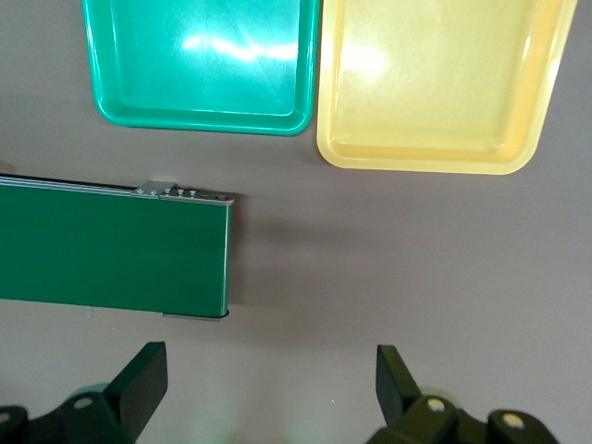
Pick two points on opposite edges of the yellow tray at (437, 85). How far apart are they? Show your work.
Real span ~ 26.7 cm
Edges: (319, 86), (552, 86)
Span in the image = 552 - 319 = 233 px
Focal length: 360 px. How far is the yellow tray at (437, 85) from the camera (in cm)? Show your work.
Depth = focal length * real span / span in the image = 360 * 26.7 / 233 = 41.3 cm
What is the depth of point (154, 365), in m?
0.14
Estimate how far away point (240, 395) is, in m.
0.59
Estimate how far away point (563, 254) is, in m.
0.51
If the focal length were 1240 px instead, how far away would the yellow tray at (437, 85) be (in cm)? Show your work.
Depth = focal length * real span / span in the image = 1240 * 26.7 / 233 = 142.1 cm
